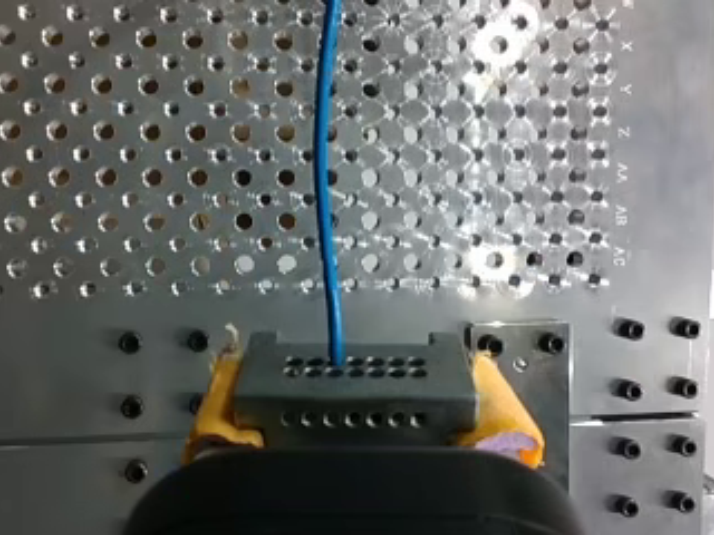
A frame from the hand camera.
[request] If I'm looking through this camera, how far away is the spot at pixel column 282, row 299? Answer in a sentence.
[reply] Along the camera's viewing axis, the spot at pixel column 282, row 299 is 31.5 centimetres out.
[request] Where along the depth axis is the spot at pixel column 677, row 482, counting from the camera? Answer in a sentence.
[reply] Seen from the camera, the spot at pixel column 677, row 482 lies at a depth of 34.6 centimetres.
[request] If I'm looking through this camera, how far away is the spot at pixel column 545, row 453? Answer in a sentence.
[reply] The depth at the spot at pixel column 545, row 453 is 33.2 centimetres.
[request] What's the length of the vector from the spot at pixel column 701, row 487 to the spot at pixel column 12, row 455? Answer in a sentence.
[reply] A string stretched from the spot at pixel column 701, row 487 to the spot at pixel column 12, row 455 would measure 33.9 centimetres.
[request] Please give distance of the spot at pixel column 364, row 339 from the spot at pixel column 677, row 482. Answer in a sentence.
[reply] The distance from the spot at pixel column 364, row 339 to the spot at pixel column 677, row 482 is 17.9 centimetres.
